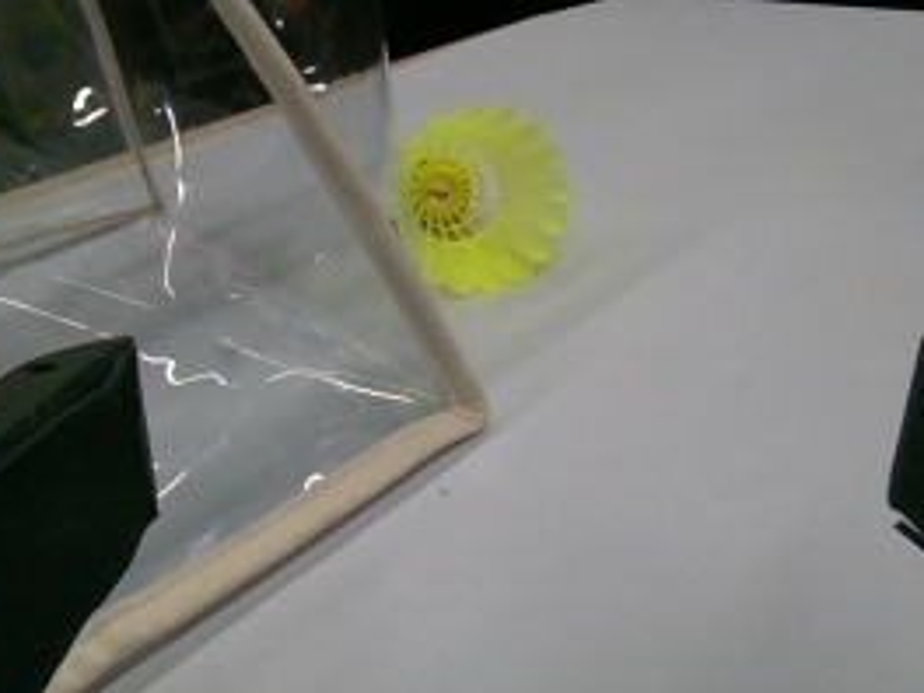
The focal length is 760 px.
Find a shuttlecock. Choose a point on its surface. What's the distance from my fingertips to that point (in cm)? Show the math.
Where the fingertips would meet: at (533, 411), depth ≈ 11.4 cm
Shuttlecock: at (481, 197), depth ≈ 27.6 cm
Forward = object depth − fingertip depth = 27.6 − 11.4 = 16.2 cm
Right of the fingertips ≈ -0.5 cm
Down from the fingertips ≈ -6.7 cm
Total distance = √(forward² + right² + down²) = √(16.2² + (-0.5)² + (-6.7)²) = 17.5 cm
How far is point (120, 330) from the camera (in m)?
0.276
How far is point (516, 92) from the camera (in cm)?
46.5
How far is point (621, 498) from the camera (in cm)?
18.5
